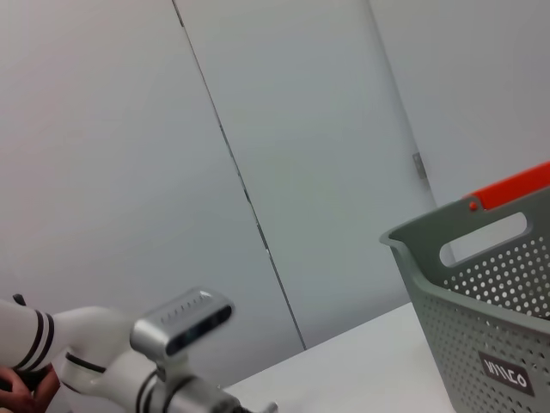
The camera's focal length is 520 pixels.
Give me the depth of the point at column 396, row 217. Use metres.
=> 0.899 metres
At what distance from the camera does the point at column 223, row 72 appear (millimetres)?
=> 855 millimetres
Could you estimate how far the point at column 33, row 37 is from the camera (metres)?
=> 0.830 metres
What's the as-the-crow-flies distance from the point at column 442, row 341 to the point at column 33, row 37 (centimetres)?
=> 75.4 centimetres
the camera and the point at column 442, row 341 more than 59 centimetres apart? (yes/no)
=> no
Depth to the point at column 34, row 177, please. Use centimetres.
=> 84.9 centimetres
